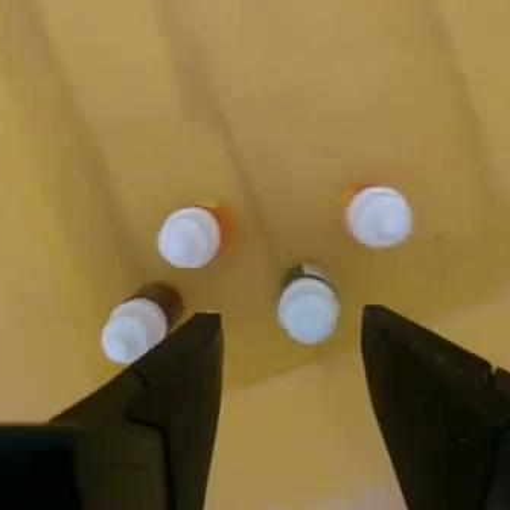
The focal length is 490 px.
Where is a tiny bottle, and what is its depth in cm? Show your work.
Position in the image: (376, 209)
Edges: (379, 186), (379, 247)
Size in pixels = 247 - 186 = 61 px
Physical size ≈ 1.7 cm
Depth = focal length × physical size / size in pixels = 490 × 1.7 / 61 = 13.7 cm
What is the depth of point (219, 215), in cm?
17.6
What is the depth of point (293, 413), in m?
0.182
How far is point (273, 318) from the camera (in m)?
0.179
